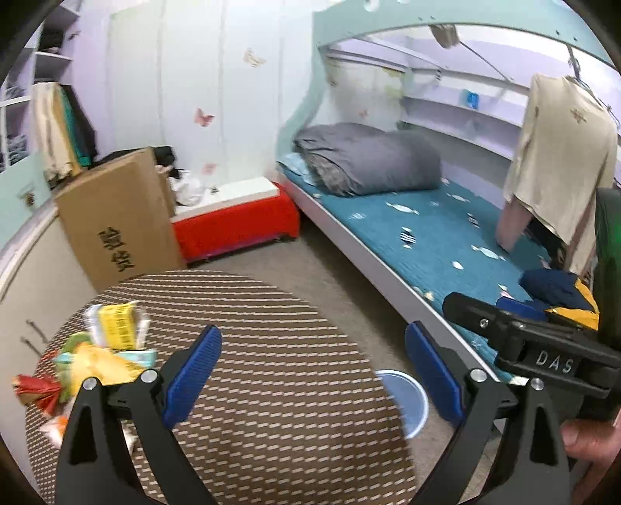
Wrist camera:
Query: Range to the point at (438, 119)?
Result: 1.42 m, roughly.
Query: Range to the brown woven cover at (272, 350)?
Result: 0.25 m, roughly.
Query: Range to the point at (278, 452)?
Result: 0.16 m, roughly.
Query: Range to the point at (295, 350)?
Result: 0.25 m, roughly.
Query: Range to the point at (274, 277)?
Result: 1.37 m, roughly.
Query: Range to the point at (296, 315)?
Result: 0.29 m, roughly.
